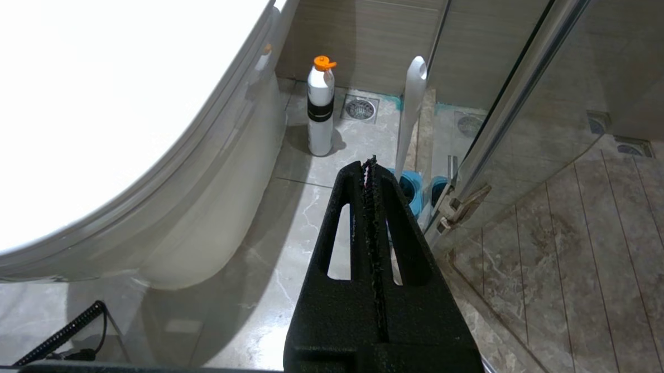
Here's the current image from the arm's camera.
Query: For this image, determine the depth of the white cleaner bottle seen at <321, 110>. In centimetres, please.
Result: The depth is 78.5 centimetres.
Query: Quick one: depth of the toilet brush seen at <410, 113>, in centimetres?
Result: Around 51.8 centimetres.
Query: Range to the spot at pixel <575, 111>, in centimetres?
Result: I'd estimate 38.2 centimetres.
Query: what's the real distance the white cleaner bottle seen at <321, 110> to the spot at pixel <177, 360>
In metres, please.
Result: Looks like 0.557 metres.
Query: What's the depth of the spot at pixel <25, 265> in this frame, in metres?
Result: Maybe 0.327 metres.
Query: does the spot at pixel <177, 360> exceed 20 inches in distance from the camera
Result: yes
